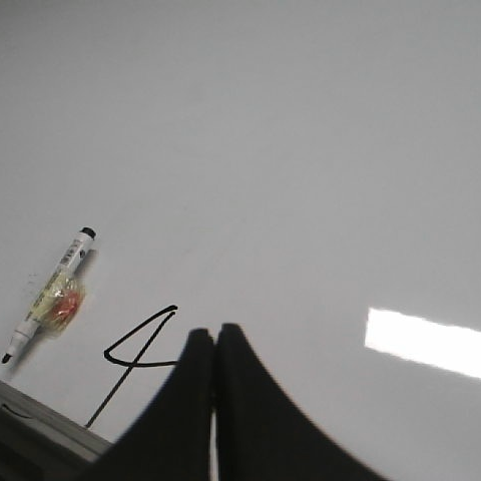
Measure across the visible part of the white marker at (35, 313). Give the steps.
Actual span ≈ 13.1 cm
Edges: (4, 363), (91, 229)
Span in the image = √((91 - 4)² + (363 - 229)²) = 160 px
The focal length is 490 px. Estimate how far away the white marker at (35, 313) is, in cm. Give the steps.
Depth = focal length × actual span / span in the image = 490 × 13.1 / 160 = 40.1 cm
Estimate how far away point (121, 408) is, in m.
0.357
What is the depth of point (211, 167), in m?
0.483
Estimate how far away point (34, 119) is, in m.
0.619
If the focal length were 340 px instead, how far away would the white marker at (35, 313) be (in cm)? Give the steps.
Depth = focal length × actual span / span in the image = 340 × 13.1 / 160 = 27.8 cm
